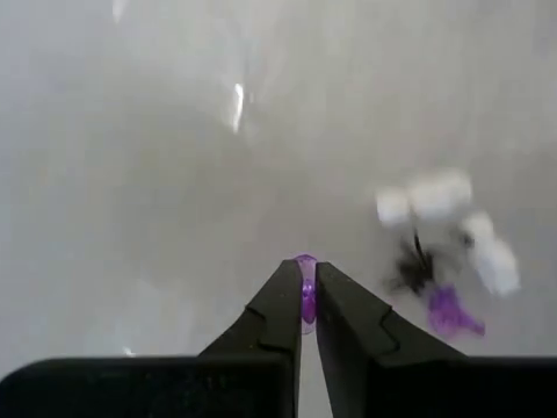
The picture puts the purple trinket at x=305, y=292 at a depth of 8.8 cm.
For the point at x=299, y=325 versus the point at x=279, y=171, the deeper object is the point at x=279, y=171.
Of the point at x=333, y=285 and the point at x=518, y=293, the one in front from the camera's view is the point at x=333, y=285.
